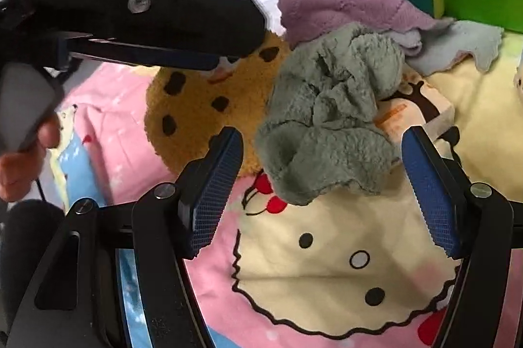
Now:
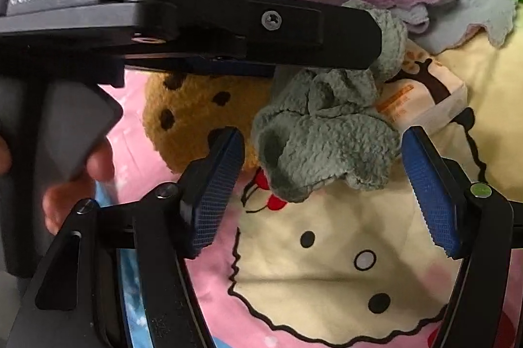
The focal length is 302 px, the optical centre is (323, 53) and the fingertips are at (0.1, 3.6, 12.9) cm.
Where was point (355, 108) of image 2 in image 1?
[356, 122]
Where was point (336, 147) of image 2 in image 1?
[342, 156]
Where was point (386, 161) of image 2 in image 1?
[383, 170]
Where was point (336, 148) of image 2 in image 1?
[343, 157]
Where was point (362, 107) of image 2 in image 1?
[362, 122]
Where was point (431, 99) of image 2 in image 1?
[422, 118]
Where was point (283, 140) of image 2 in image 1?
[291, 147]
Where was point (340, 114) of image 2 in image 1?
[343, 127]
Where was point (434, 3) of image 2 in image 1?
[428, 29]
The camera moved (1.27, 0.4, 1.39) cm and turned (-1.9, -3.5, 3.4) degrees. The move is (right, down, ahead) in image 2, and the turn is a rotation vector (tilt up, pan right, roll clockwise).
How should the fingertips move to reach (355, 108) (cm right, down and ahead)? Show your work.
Same point in image 1: (356, 122)
Lens distortion: small
Without the rotation = (356, 122) rotated by (1.9, 3.5, -3.4) degrees = (378, 109)
Parallax in x = 378 - 355 = 23 px
Pixels from centre = 378 - 323 = 55 px
Depth = (focal length · move right - pixels from centre · move ahead) / parallax = (302 · 1.27 - 55 · 1.39) / 23 = (383.54 - 76.45) / 23 = 307.09 / 23 = 13.4 cm
Right of the camera = (x - centre x) · depth / focal length = (355 - 323) · 13.4 / 302 = 1.4 cm
Down from the camera = (y - centre y) · depth / focal length = (108 - 53) · 13.4 / 302 = 2.4 cm
From the fingertips = (right, down, depth) - fingertips = (1.4, 2.4, 13.4) - (0.1, 3.6, 12.9) = (1.3, -1.2, 0.5) cm
Between the fingers? maybe
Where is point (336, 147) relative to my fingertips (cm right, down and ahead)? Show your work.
Same point in image 1: (342, 156)
Lens distortion: small
Without the rotation = (342, 156) rotated by (1.9, 3.5, -3.4) degrees = (366, 144)
Parallax in x = 366 - 336 = 30 px
Pixels from centre = 366 - 323 = 43 px
Depth = (focal length · move right - pixels from centre · move ahead) / parallax = (302 · 1.27 - 43 · 1.39) / 30 = (383.54 - 59.77) / 30 = 323.77 / 30 = 10.8 cm
Right of the camera = (x - centre x) · depth / focal length = (336 - 323) · 10.8 / 302 = 0.5 cm
Down from the camera = (y - centre y) · depth / focal length = (147 - 53) · 10.8 / 302 = 3.4 cm
From the fingertips = (right, down, depth) - fingertips = (0.5, 3.4, 10.8) - (0.1, 3.6, 12.9) = (0.4, -0.2, -2.1) cm
Between the fingers? yes
